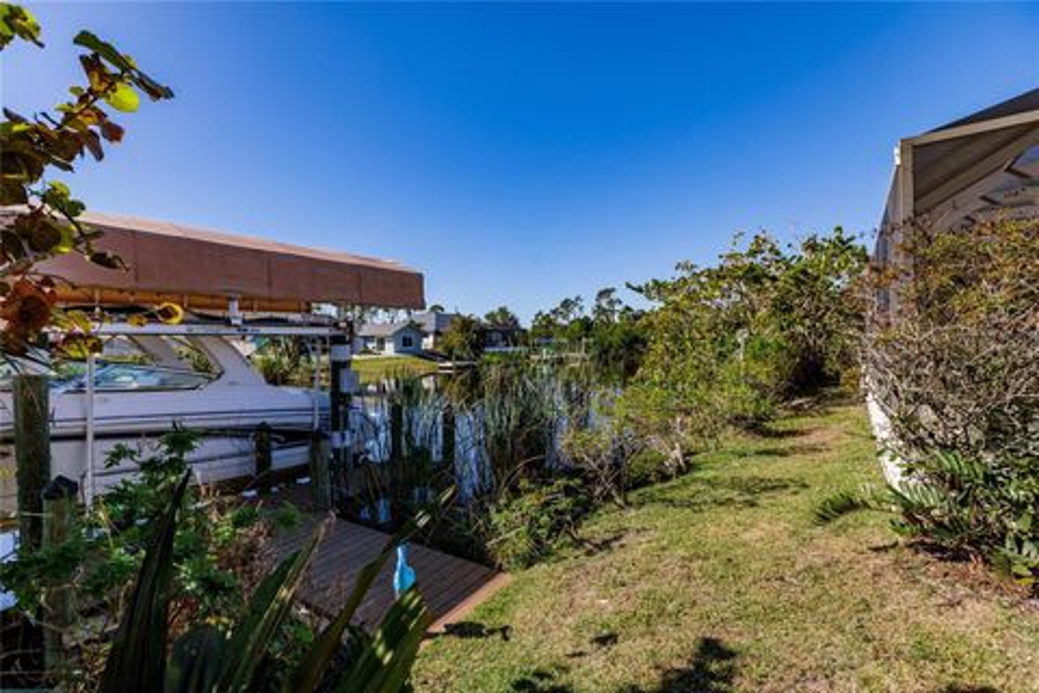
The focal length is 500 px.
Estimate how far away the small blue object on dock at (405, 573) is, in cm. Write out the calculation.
Opposite edges: (400, 543), (400, 596)
Real size ≈ 28.1 cm
Size in pixels = 596 - 543 = 53 px
Depth = focal length · real size / size in pixels = 500 · 28.1 / 53 = 265.1 cm
